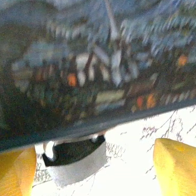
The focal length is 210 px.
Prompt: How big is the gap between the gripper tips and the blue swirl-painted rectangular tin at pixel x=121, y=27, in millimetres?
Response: 59

